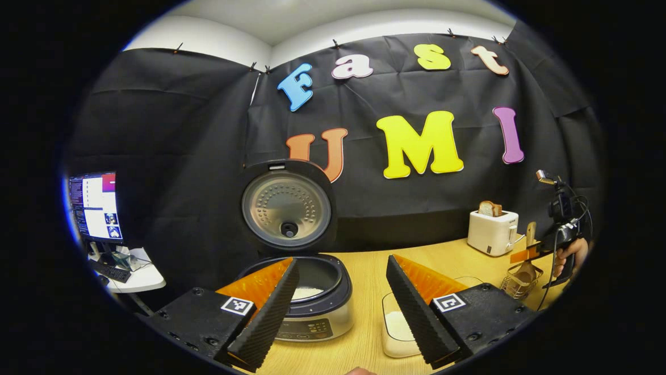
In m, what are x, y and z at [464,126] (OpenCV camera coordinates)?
(0.527, -0.278, 0.541)

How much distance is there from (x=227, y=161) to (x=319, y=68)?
79.5cm

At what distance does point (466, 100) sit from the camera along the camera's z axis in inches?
20.38

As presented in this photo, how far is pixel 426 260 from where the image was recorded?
1.715 feet

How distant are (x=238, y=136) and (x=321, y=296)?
1029mm

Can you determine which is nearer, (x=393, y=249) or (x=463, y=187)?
(x=463, y=187)

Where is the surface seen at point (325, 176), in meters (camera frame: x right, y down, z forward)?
(-0.014, -0.024, 0.338)

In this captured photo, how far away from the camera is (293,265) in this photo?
133 millimetres

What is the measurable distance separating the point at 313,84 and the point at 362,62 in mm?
305

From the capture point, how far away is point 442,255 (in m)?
0.522

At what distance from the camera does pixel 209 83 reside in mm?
662

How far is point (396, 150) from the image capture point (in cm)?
68.2

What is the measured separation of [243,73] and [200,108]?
456 mm

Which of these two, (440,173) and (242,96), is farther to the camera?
(242,96)

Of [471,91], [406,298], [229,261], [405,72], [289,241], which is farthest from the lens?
[229,261]

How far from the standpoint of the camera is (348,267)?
0.589m

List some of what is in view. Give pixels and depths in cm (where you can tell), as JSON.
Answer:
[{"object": "rice cooker", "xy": [314, 312], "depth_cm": 17.5}, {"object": "wire chopstick holder", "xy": [518, 281]}, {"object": "rice container", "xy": [396, 329]}]

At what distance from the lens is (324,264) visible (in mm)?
342
